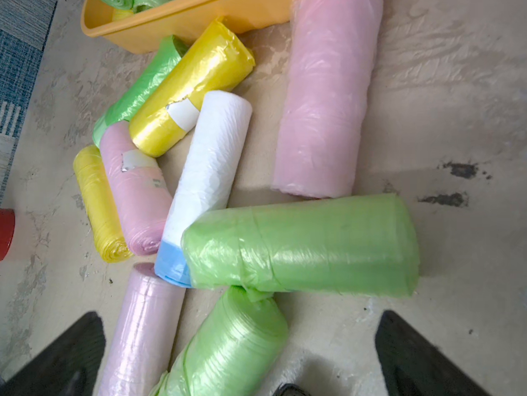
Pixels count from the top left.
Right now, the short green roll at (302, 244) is 7.1cm from the gripper tips.
